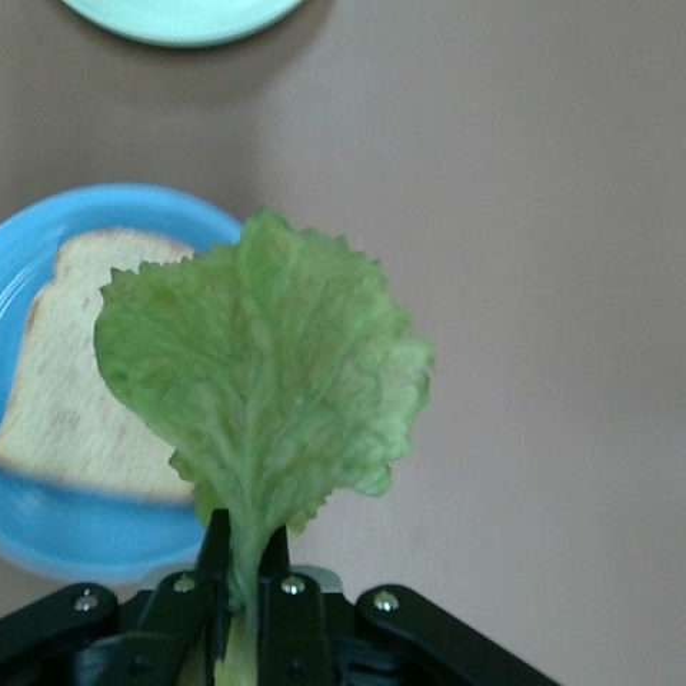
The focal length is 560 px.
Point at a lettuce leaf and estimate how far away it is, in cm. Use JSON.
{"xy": [265, 350], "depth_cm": 14.5}
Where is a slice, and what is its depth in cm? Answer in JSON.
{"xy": [67, 435], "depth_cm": 28.0}
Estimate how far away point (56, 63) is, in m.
0.327
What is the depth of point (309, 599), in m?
0.110
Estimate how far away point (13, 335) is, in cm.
29.4
